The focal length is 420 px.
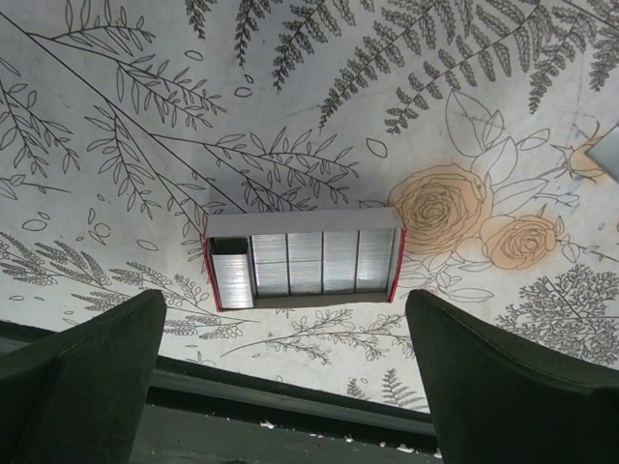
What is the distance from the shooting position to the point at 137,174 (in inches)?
5.36

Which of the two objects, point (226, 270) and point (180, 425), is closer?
point (226, 270)

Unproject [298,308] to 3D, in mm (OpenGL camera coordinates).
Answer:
(-5, -33, -178)

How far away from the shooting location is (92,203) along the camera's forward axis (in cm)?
14.1

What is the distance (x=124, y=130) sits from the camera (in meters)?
0.13

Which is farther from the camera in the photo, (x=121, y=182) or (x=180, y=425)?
(x=180, y=425)

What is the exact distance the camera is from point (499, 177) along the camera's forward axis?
0.485 feet

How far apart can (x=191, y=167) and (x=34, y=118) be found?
48 mm

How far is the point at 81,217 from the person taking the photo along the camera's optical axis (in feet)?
0.47

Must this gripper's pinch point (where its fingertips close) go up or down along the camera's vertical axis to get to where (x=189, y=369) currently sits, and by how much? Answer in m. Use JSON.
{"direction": "down", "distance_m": 0.046}

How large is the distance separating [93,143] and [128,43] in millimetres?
34

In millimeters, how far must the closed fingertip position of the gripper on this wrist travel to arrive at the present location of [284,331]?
44

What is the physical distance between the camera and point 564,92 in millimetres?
131

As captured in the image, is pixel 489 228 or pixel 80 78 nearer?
pixel 80 78

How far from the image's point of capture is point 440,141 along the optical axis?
0.452 feet

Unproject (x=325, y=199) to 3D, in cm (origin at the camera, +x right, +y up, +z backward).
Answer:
(0.5, 1.1, -14.8)

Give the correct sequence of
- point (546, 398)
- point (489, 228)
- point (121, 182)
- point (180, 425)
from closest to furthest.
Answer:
1. point (546, 398)
2. point (121, 182)
3. point (489, 228)
4. point (180, 425)

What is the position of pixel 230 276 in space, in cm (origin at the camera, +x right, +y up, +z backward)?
(-2.9, -1.6, -14.9)

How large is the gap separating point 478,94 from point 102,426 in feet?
0.45

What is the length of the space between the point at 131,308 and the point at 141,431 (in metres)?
0.15

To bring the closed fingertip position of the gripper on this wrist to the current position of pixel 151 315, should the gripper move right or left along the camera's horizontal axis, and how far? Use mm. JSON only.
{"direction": "left", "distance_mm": 42}

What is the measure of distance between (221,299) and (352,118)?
0.08 m

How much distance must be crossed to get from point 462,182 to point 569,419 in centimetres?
9.7

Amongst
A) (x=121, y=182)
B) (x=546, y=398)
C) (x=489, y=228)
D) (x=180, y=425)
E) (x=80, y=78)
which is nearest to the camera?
(x=546, y=398)

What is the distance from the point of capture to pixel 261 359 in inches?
7.71

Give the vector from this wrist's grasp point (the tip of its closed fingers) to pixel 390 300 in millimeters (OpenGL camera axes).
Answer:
(39, -6, -11)

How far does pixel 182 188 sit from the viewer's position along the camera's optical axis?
0.461 feet
